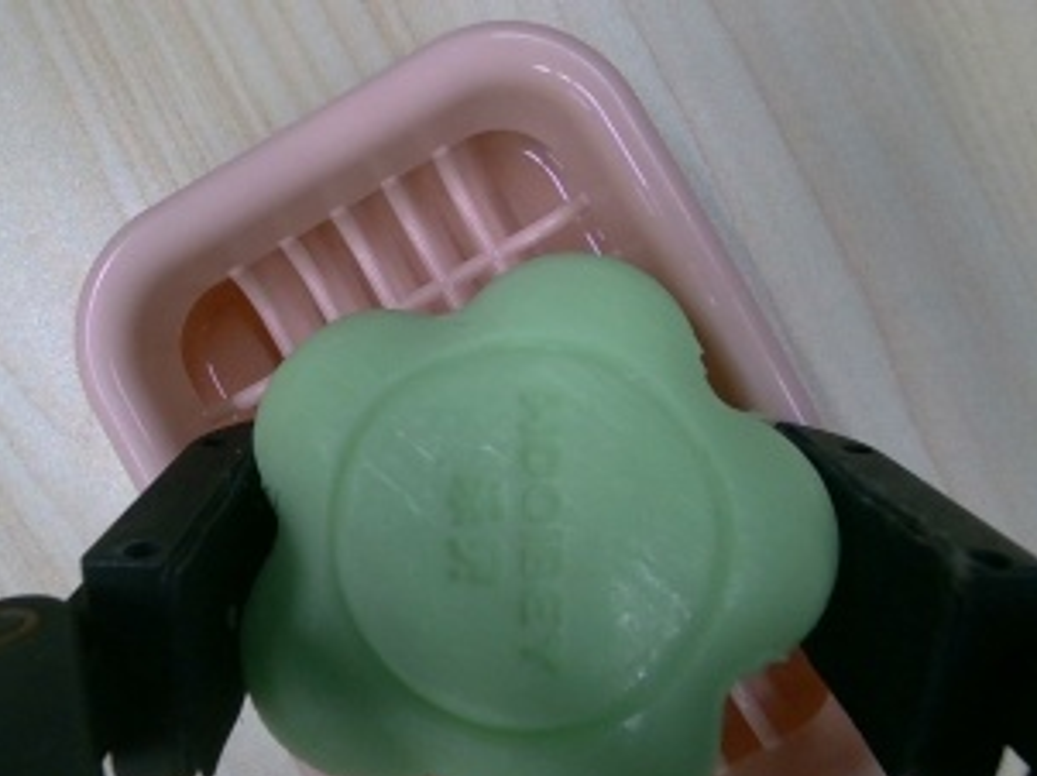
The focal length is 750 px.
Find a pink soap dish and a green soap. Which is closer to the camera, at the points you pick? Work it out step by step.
Pink soap dish: pixel (489, 163), depth: about 10.9 cm
Green soap: pixel (554, 557), depth: about 6.7 cm
Compare the depths: 6.7 < 10.9
Closer to the camera: green soap
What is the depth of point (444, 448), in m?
0.069
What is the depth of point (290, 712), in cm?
7.3
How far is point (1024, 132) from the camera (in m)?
0.125
